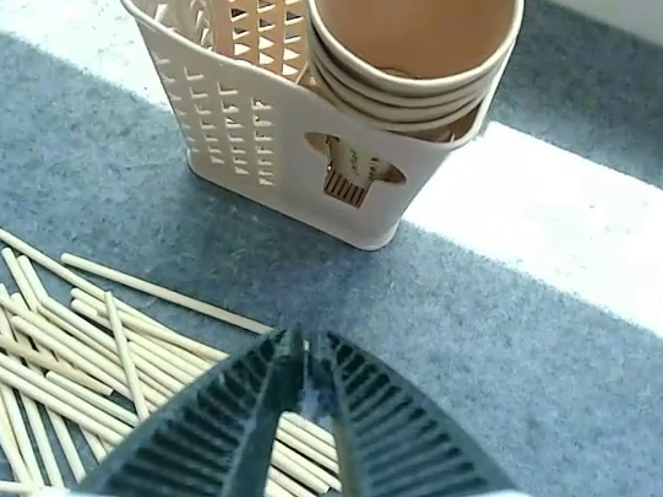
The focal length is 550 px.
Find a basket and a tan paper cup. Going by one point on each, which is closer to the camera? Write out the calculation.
Basket: pixel (217, 4), depth ≈ 28.5 cm
Tan paper cup: pixel (427, 10), depth ≈ 23.4 cm
Comparison: 23.4 < 28.5
Closer to the camera: tan paper cup
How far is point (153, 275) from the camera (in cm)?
33.4
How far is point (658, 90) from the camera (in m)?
0.421
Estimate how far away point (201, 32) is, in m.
0.289
